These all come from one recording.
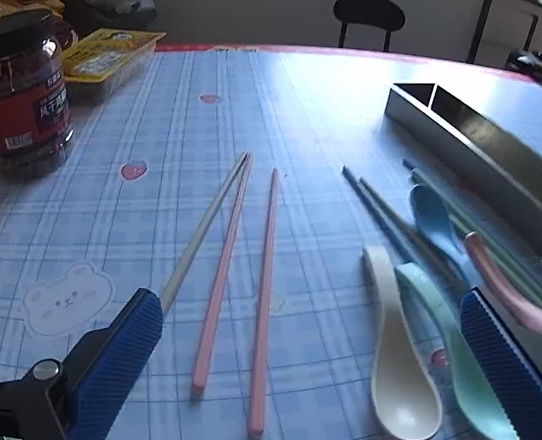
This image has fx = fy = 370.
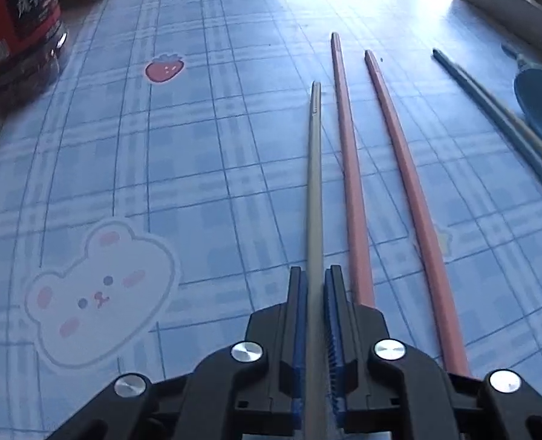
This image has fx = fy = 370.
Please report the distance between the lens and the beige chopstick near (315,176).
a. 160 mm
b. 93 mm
a.
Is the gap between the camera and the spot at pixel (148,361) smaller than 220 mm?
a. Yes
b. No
a.
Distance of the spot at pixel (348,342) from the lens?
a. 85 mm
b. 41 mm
a.
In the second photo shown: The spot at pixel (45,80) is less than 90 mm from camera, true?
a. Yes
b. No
b.
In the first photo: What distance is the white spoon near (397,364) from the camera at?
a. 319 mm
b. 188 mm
b.
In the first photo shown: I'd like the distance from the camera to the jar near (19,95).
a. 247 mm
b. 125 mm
a.
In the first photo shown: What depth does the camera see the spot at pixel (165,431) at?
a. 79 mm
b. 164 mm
b.
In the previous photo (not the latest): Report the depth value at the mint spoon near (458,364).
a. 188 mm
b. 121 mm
a.
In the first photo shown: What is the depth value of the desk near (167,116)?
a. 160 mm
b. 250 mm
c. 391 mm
c.
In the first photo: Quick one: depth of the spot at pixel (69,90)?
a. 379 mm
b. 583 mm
a.
